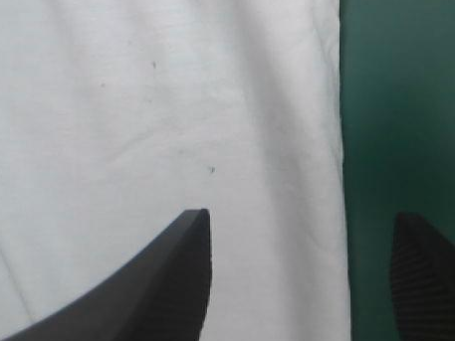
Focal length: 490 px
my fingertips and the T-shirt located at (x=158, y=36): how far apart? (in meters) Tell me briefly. Distance is 0.135 m.
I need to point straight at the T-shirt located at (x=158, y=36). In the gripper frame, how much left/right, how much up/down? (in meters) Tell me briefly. It's 0.063 m to the left and 0.029 m up.
